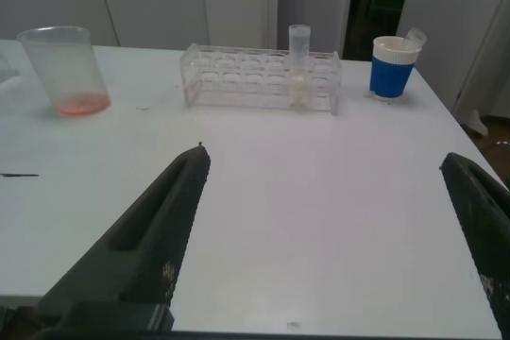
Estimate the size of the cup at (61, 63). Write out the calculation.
Physical size ~ 12.0 cm
Edge pixels: (51, 27), (77, 115)
Size in the image = sqrt((77 - 51)**2 + (115 - 27)**2) = 92 px
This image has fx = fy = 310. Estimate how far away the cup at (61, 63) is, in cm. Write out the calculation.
Distance from the camera = focal length * physical size / size in the image = 310 * 12.0 / 92 = 40.4 cm
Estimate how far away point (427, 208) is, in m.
0.345
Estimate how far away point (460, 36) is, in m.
1.442
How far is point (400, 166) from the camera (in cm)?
39.9
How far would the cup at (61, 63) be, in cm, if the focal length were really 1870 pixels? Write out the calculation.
Distance from the camera = focal length * physical size / size in the image = 1870 * 12.0 / 92 = 243.9 cm
